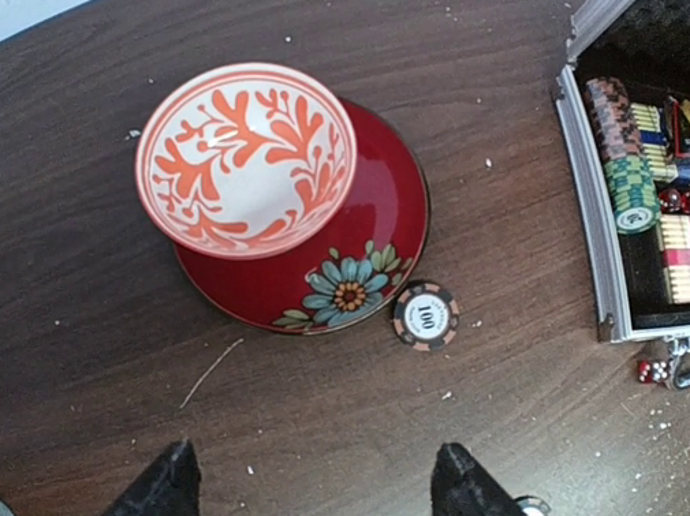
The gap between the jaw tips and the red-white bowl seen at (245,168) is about 20.8 centimeters.
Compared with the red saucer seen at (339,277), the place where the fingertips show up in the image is lower.
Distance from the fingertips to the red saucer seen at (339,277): 17.7 centimeters.
